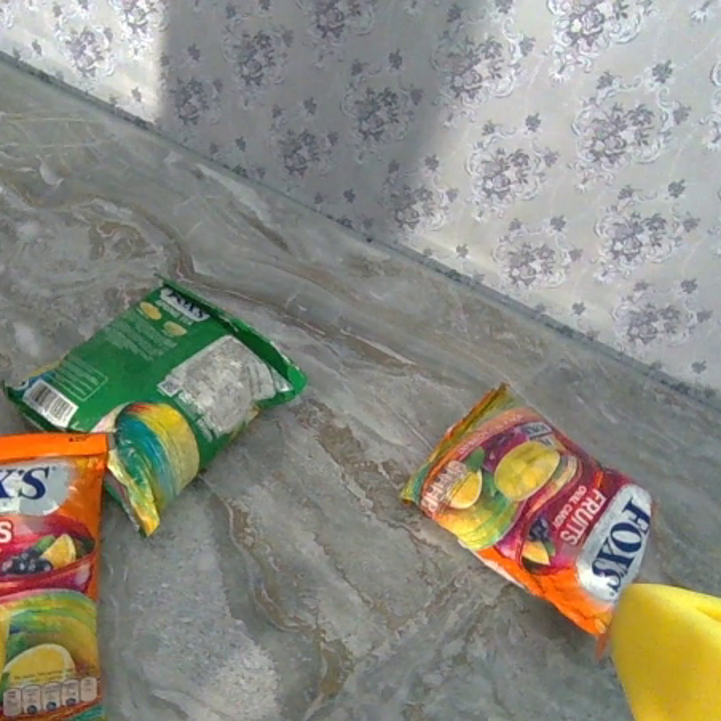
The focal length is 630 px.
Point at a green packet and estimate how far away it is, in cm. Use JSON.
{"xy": [169, 378], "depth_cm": 38.5}
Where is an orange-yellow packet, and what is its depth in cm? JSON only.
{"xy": [552, 519], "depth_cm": 39.6}
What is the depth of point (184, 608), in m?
0.347
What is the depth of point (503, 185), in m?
0.511
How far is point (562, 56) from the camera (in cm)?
43.2
